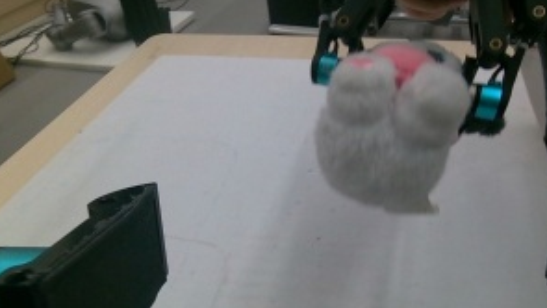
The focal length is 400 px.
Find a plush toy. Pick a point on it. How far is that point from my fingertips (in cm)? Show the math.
Where the fingertips would meet: pixel (352, 200), depth: about 11.2 cm
Plush toy: pixel (397, 97), depth: about 12.9 cm
Ahead = object depth - fingertip depth = 12.9 - 11.2 = 1.7 cm
Right of the fingertips: about 1.6 cm
Down from the fingertips: about -3.2 cm
Total distance = sqrt(ahead^2 + right^2 + down^2) = sqrt(1.7^2 + 1.6^2 + (-3.2)^2) = 4.0 cm
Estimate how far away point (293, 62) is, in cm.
55.8
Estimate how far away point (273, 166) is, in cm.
40.0
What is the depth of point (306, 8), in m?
2.183
